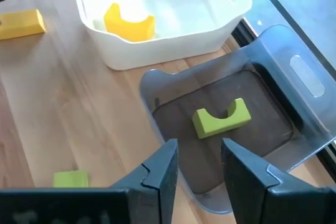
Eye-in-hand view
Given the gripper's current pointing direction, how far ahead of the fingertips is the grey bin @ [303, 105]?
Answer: Approximately 15 cm.
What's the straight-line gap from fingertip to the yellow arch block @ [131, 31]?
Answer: Approximately 22 cm.
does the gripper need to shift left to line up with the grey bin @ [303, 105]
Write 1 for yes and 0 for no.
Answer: 0
